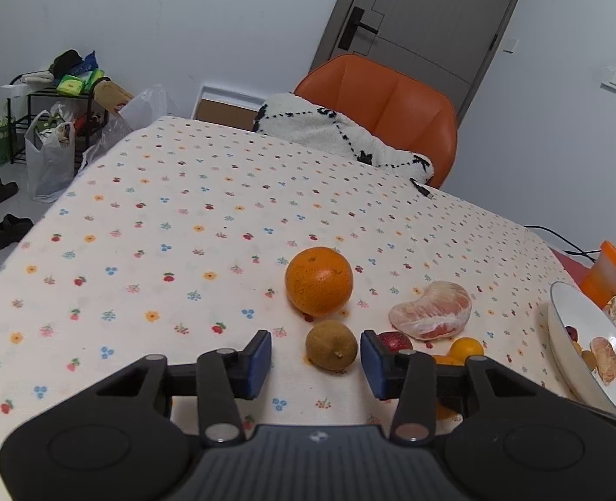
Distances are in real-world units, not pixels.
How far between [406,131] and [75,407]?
0.922m

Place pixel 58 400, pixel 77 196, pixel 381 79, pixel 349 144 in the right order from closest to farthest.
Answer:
1. pixel 58 400
2. pixel 77 196
3. pixel 349 144
4. pixel 381 79

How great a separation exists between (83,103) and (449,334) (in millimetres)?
1710

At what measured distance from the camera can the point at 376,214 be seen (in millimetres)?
340

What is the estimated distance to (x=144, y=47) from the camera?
3.989ft

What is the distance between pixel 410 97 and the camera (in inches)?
32.14

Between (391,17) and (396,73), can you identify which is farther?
(391,17)

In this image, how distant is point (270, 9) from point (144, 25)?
2.028 ft

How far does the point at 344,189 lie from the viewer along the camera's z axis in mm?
363

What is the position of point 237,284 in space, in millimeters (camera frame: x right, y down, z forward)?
(-44, 21, 196)

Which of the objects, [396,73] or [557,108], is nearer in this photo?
[396,73]

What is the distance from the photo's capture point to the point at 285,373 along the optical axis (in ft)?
0.521

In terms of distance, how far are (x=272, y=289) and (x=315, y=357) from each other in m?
0.058

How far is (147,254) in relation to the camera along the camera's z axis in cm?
18.9

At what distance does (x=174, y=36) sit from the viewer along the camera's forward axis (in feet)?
3.978

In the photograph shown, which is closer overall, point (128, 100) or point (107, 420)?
point (107, 420)

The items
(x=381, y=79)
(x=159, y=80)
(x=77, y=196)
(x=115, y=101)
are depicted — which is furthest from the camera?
(x=159, y=80)

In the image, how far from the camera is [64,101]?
44.18 inches

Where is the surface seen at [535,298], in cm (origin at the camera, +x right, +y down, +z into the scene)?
(28.1, 5.7, 32.7)

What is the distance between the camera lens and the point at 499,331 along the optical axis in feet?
0.808

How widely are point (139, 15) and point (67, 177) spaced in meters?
0.856

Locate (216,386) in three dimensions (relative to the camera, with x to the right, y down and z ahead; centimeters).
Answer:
(-2.5, 3.6, 8.0)

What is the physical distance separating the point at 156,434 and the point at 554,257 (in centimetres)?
66.2
